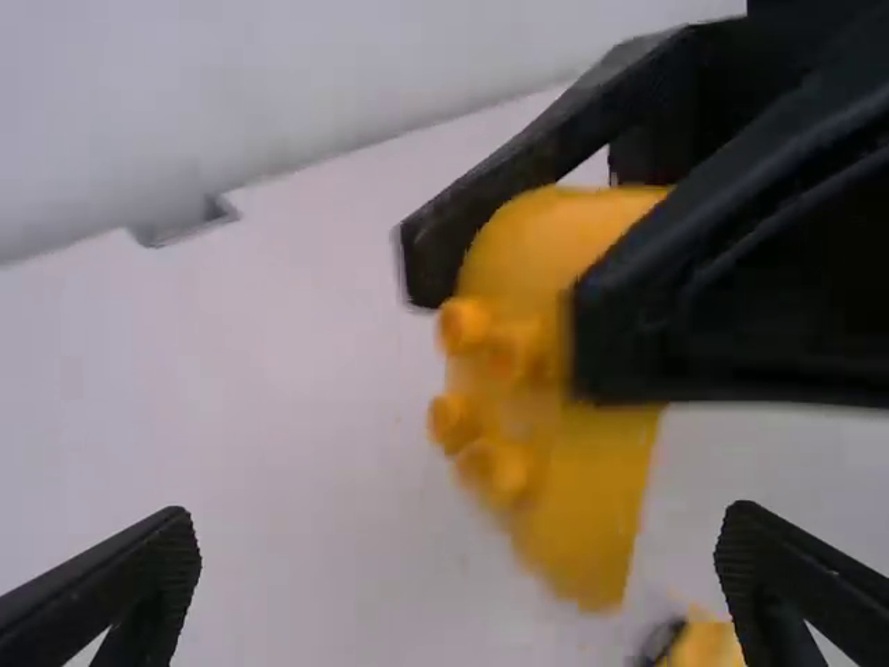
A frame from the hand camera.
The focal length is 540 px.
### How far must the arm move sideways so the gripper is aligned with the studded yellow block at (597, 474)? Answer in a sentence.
Measured left/right from the fingertips, the studded yellow block at (597, 474) sits 1.9 cm to the right.

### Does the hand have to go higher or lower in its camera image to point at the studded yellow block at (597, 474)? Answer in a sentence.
For the jaws to point directly at the studded yellow block at (597, 474), the camera frame direction is up.

